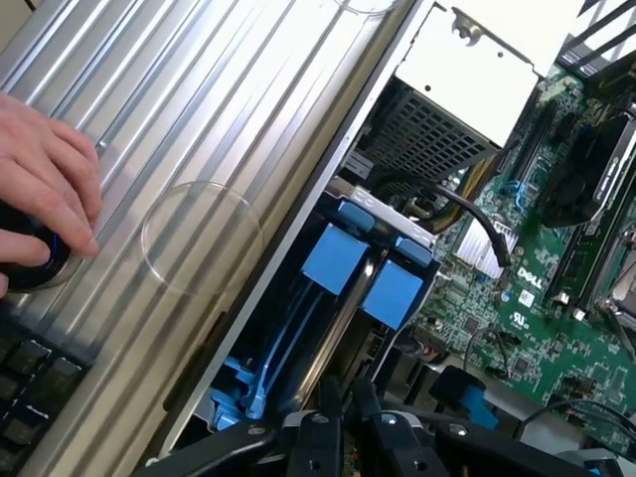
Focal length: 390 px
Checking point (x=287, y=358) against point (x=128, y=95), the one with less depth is point (x=287, y=358).
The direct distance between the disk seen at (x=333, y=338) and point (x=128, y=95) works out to 0.276 m.
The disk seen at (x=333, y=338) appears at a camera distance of 0.181 m.
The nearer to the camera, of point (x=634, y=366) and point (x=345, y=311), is point (x=345, y=311).
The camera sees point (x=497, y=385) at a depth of 0.349 m.
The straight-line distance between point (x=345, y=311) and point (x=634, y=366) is 0.341 m.
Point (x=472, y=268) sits 0.336 m from the camera.
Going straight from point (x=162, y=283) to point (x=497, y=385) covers 0.305 m.
